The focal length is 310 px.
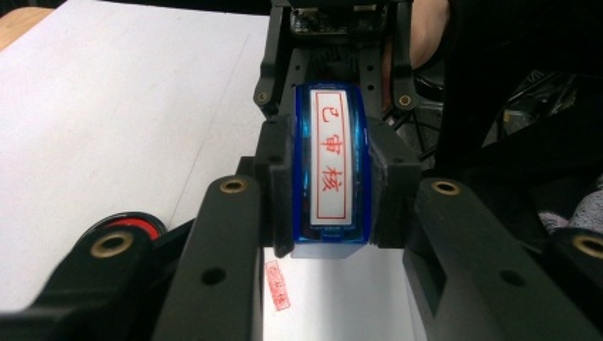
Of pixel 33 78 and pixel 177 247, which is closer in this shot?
pixel 177 247

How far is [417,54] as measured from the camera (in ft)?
0.64

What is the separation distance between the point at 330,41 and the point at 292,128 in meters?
0.07

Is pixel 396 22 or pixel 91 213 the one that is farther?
pixel 91 213

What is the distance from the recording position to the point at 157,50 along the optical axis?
1.335ft

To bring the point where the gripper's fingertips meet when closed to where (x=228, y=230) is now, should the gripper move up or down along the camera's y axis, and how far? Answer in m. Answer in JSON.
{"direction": "down", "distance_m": 0.017}

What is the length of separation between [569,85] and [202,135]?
2.551ft

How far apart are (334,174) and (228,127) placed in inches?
9.53

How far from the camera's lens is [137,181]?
276 mm

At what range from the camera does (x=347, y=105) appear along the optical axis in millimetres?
111

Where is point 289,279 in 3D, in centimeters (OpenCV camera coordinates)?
(-0.9, 8.0, 22.7)

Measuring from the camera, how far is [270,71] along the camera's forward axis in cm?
16.2

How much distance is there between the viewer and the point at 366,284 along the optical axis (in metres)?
0.23

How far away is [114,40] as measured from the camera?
0.42 meters

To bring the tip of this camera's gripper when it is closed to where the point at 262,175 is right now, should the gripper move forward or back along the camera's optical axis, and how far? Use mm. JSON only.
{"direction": "back", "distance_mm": 20}

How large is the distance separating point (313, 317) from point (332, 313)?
1.3 cm

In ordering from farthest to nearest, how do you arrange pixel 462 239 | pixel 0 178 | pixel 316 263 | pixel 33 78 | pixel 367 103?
pixel 33 78 → pixel 0 178 → pixel 316 263 → pixel 367 103 → pixel 462 239

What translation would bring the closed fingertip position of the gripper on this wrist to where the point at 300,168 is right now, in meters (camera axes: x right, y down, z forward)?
(-0.005, 0.004, -0.005)

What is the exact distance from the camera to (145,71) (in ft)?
1.24

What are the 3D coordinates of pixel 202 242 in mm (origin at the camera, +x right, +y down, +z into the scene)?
(-20, 14, 62)

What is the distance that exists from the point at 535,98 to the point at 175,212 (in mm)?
836

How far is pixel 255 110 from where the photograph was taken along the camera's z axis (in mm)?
341

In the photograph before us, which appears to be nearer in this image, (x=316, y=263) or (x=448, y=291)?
(x=448, y=291)

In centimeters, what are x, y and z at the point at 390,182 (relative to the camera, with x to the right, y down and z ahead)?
(2.5, 0.3, 8.8)

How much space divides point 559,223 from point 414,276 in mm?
273

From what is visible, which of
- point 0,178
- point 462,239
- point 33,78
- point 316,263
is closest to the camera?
point 462,239

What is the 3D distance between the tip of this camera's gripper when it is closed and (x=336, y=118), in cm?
1.6
